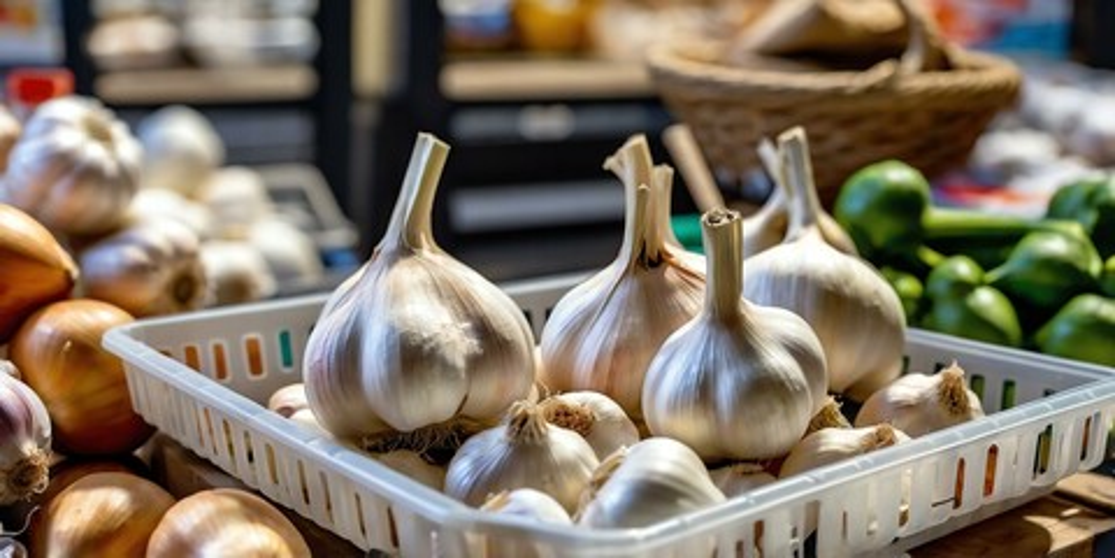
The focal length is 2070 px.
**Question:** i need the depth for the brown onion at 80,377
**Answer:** Close to 30.0 inches.

